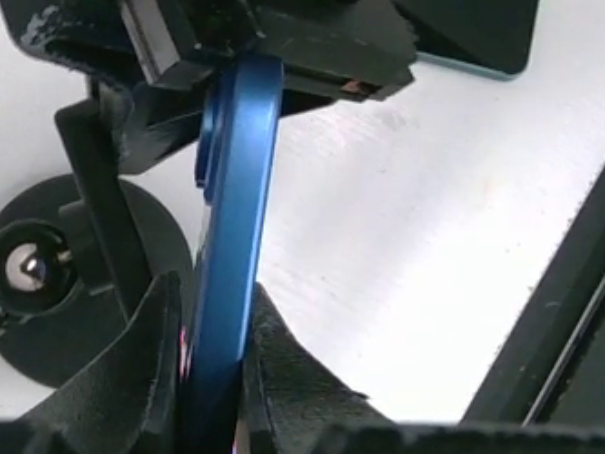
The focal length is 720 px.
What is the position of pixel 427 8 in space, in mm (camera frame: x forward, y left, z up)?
(409, -70, 123)

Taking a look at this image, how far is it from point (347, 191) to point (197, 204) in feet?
0.270

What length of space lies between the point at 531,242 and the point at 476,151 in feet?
0.191

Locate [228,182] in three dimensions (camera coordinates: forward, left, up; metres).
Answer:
(0.110, 0.012, 0.007)

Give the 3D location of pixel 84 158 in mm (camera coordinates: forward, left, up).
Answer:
(194, 61, 19)

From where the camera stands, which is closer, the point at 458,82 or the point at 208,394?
the point at 208,394

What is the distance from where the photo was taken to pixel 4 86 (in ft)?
1.205

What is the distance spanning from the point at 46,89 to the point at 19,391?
0.524 ft

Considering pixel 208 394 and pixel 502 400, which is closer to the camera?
pixel 208 394

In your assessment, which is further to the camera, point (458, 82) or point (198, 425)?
point (458, 82)

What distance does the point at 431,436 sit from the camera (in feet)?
0.115

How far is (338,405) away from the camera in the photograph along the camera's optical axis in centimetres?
8.3

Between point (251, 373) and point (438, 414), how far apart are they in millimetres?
313

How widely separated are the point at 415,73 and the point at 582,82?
0.099 m

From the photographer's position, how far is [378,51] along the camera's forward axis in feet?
0.479

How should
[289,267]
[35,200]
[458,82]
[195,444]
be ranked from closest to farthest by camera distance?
1. [195,444]
2. [35,200]
3. [289,267]
4. [458,82]

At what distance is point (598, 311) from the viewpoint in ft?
1.352

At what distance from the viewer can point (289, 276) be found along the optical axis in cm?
38.3

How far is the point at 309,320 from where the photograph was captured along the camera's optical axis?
0.382 m

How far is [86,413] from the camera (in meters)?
0.078

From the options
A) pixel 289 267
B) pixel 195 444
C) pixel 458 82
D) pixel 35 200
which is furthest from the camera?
pixel 458 82

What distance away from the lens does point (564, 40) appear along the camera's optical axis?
427 millimetres

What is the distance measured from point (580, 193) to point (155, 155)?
0.944 ft
